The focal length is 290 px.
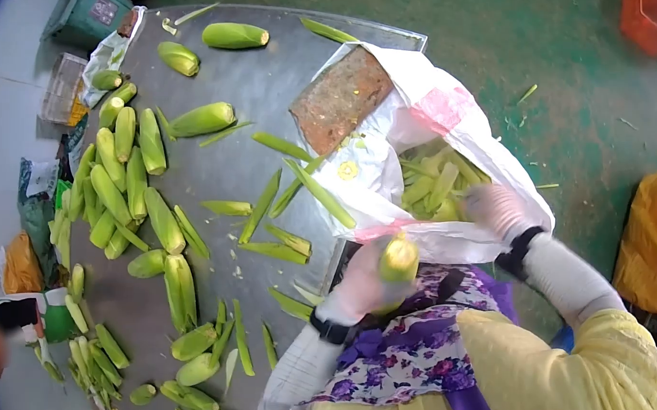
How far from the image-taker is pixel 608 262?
0.95 m

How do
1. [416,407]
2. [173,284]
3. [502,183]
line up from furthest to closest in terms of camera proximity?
[173,284]
[502,183]
[416,407]

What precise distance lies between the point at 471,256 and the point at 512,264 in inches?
5.96

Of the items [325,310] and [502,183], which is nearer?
[325,310]

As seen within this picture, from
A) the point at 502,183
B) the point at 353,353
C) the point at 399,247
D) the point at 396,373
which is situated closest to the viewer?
the point at 396,373

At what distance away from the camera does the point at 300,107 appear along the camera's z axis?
560mm

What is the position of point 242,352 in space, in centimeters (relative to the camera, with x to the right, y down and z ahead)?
(-23.7, 37.2, 66.8)

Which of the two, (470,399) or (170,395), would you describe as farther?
(170,395)

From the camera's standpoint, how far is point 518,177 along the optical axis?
0.47 metres

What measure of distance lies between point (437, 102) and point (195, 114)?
1.764 feet

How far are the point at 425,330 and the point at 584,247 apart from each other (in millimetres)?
1320

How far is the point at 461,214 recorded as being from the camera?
2.603 ft

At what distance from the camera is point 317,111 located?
0.55m

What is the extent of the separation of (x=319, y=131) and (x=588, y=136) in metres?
1.37

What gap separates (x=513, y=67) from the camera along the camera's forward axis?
3.642 ft

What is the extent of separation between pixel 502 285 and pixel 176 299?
0.76 meters

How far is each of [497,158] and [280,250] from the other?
18.43 inches

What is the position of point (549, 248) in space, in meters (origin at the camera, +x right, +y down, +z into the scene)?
(0.337, 0.068, 0.357)

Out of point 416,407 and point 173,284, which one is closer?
point 416,407

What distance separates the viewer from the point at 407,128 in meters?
0.65

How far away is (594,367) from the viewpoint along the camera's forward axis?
0.13m

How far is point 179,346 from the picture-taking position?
63.9cm

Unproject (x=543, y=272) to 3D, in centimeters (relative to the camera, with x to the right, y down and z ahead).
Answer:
(32.7, 10.7, 35.6)
